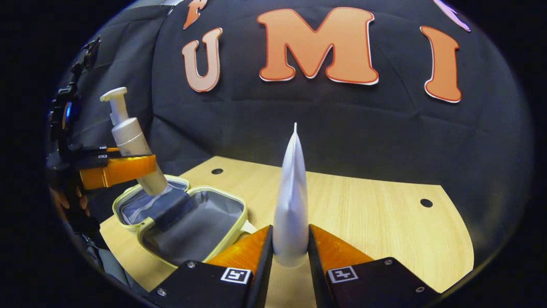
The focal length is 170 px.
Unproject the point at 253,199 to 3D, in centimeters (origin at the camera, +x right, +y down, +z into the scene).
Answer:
(-6.6, 16.5, 52.5)

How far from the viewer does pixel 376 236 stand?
0.321 meters

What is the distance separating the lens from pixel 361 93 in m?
0.415

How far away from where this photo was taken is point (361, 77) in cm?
38.2

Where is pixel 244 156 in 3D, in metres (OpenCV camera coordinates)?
(-0.128, 0.011, 0.759)

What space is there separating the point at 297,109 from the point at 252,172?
342mm

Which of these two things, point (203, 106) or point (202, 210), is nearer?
point (202, 210)

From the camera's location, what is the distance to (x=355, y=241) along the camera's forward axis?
32.5 cm

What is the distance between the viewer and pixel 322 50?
0.383 m

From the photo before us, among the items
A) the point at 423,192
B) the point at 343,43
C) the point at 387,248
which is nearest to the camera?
the point at 387,248

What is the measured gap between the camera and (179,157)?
0.751 meters

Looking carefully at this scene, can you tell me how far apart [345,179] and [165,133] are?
0.828 meters

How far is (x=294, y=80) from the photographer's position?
47.4cm

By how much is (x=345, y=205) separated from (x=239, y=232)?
1.049 ft

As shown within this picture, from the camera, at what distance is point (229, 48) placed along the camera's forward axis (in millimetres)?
487

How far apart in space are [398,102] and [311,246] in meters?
0.502

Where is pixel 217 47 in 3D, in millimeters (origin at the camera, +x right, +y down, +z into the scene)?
(-215, -451, 494)

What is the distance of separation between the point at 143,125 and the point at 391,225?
106.2cm

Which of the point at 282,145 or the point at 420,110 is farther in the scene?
the point at 282,145

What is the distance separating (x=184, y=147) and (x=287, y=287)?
29.96 inches

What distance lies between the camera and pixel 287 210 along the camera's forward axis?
102 mm

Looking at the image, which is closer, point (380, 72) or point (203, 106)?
point (380, 72)

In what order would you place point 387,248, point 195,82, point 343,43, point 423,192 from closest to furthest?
point 387,248 → point 343,43 → point 423,192 → point 195,82
